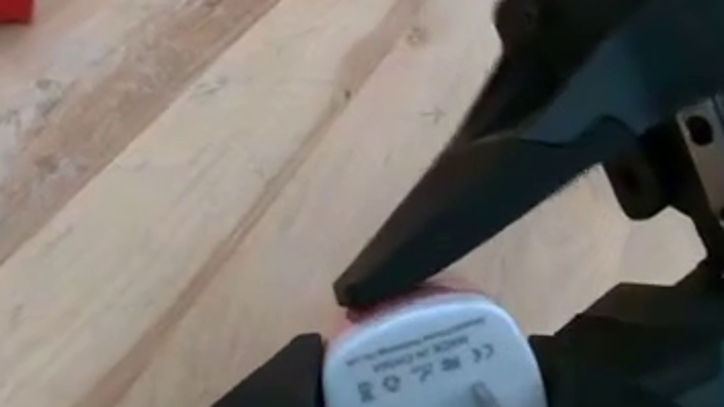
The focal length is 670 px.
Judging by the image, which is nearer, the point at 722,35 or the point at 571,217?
the point at 722,35

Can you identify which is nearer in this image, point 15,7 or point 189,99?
point 15,7

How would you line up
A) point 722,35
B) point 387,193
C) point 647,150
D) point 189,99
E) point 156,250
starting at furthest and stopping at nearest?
point 387,193 > point 189,99 > point 156,250 > point 647,150 > point 722,35

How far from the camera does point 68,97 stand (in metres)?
0.21

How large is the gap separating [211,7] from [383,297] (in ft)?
0.62

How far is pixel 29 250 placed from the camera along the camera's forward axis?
0.18 metres

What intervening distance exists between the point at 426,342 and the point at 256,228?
0.14m

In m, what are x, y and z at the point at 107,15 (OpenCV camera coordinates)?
(-0.088, -0.064, 0.232)

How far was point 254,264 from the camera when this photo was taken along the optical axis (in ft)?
0.70

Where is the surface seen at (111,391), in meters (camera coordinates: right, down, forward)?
(-0.068, 0.051, 0.176)

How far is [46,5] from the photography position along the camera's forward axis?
22.3 cm

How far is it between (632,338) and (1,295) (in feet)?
0.51

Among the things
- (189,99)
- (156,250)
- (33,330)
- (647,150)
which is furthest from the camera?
(189,99)

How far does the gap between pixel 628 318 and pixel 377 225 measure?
0.401 feet

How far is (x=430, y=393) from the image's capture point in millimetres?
87

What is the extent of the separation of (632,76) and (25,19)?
7.36 inches

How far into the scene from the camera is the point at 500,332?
0.09m

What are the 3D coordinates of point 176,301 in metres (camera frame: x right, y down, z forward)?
(-0.055, 0.029, 0.196)

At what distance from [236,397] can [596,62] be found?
75mm

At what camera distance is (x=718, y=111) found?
0.411ft

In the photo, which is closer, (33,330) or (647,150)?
(647,150)

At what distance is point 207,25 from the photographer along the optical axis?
251 mm

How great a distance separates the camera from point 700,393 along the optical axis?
11.1 centimetres
